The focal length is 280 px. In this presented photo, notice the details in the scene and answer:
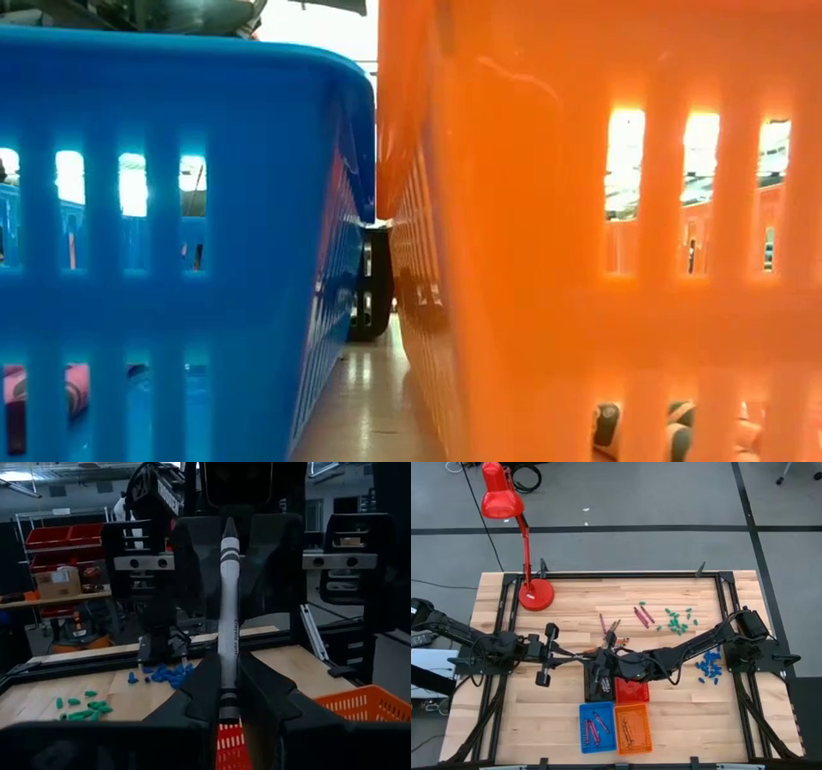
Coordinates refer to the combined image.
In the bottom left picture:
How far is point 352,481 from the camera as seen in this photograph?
419.9 cm

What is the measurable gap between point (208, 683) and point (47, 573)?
2.83 m

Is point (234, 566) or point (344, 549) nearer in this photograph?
point (234, 566)

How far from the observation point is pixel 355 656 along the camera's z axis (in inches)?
29.36

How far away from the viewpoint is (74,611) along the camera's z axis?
276.4cm

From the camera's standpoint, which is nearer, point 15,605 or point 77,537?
point 15,605

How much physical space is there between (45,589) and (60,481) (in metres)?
2.53

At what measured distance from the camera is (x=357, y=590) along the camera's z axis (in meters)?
0.19

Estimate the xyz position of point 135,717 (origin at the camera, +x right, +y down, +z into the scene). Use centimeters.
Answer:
(-12.3, 17.9, 48.7)

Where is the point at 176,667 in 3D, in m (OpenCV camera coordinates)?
(-0.068, 0.121, 0.659)

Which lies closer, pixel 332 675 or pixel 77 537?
pixel 332 675

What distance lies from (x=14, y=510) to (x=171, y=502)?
190.33 inches

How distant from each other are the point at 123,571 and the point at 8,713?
0.52 metres

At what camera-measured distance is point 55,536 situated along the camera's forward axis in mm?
3506

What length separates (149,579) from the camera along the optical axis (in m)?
0.21

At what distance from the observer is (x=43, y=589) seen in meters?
2.51

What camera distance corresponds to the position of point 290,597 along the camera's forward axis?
176 millimetres

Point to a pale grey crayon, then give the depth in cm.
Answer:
[230,616], 11.4 cm
